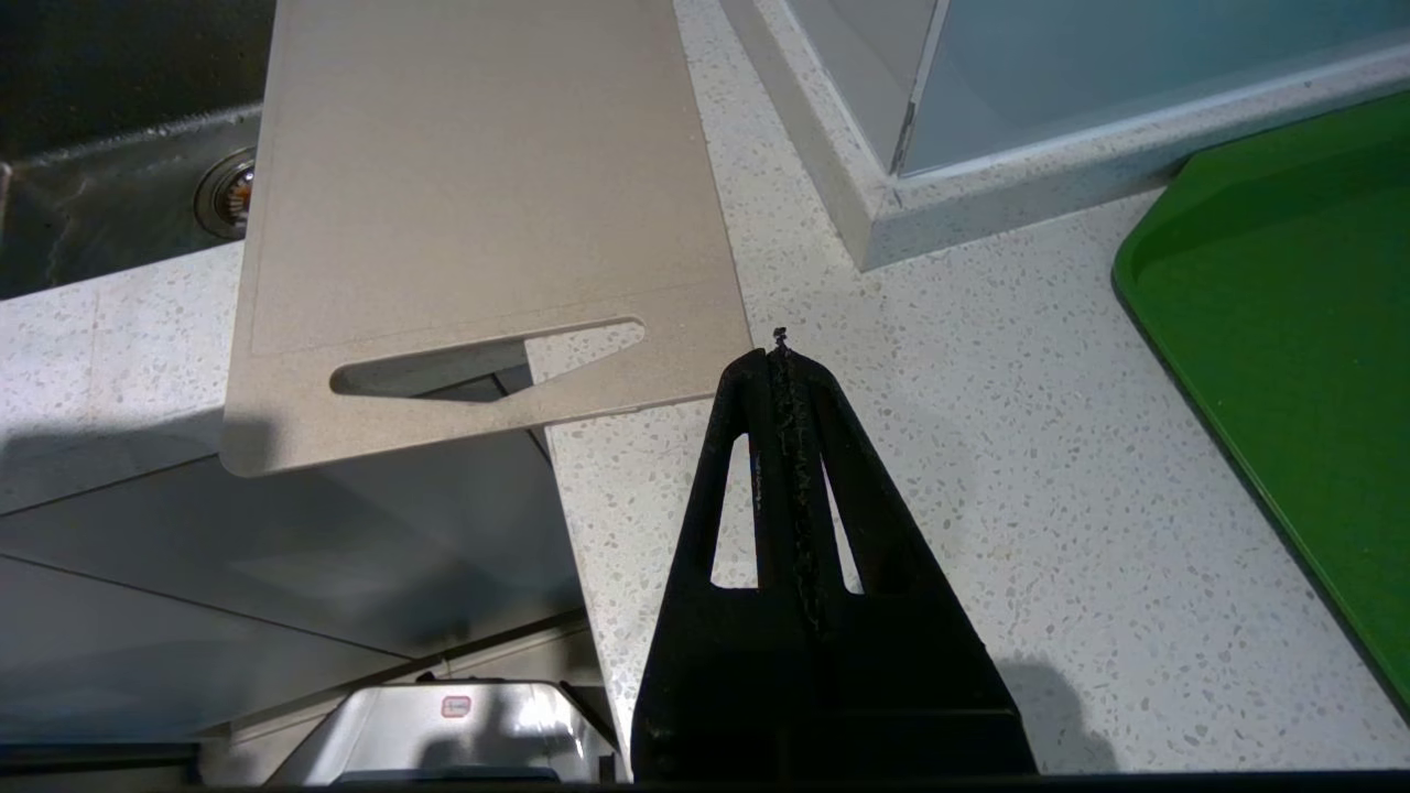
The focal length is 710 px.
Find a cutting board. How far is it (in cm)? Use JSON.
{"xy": [487, 207], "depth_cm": 37.2}
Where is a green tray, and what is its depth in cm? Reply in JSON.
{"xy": [1265, 251], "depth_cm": 34.7}
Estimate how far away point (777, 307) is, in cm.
34.1
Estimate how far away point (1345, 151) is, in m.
0.339
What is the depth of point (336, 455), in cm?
32.0
